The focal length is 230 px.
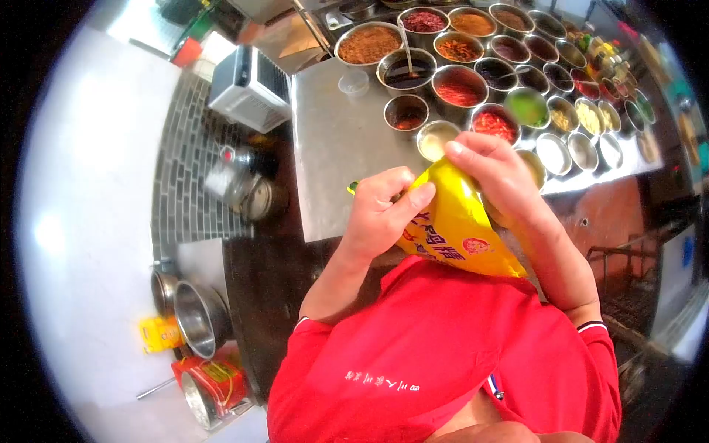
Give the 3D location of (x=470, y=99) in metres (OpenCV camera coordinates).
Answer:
(0.339, -0.433, 0.636)

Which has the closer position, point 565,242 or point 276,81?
point 565,242

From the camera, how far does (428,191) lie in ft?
0.742

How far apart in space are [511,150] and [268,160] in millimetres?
1799

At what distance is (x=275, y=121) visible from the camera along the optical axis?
145.8 centimetres

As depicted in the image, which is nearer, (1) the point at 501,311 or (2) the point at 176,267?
(1) the point at 501,311

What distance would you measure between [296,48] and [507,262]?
3.241 metres

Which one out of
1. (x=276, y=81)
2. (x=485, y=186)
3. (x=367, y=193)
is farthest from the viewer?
(x=276, y=81)

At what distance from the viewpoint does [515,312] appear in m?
0.232

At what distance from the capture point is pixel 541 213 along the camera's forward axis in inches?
7.74

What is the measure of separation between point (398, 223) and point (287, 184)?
1.700 m

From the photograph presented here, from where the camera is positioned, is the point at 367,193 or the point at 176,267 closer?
the point at 367,193

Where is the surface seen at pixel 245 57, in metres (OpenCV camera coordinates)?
(-0.722, -0.981, 0.893)

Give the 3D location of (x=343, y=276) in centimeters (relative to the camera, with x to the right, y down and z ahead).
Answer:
(-3.6, 6.6, 29.9)

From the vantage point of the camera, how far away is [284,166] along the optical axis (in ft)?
5.867

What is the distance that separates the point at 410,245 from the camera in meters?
0.333

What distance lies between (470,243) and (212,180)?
1718 mm

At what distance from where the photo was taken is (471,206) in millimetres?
213

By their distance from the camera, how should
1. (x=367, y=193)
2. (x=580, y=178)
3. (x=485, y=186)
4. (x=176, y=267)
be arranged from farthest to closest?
(x=176, y=267) → (x=580, y=178) → (x=367, y=193) → (x=485, y=186)

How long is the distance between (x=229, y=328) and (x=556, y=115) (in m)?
1.473

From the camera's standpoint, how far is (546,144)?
1.662ft

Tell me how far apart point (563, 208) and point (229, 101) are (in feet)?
7.927

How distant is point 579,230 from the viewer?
1302 millimetres
